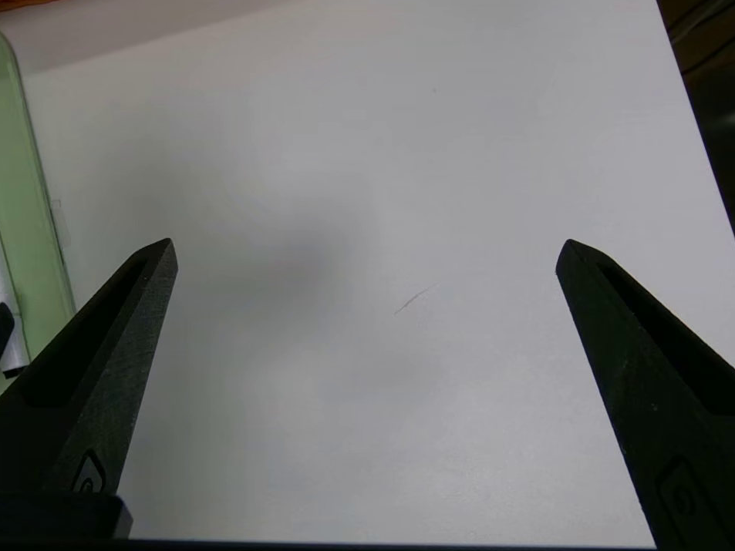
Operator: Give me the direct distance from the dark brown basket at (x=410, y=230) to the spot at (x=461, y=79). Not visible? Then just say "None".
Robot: None
Operator: Quick one: depth of the spot at (x=144, y=105)?
Robot: Approx. 30.8 cm.
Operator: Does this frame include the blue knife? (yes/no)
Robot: No.
Operator: Camera-to-spot at (x=296, y=379) range?
Robot: Approx. 30.0 cm.
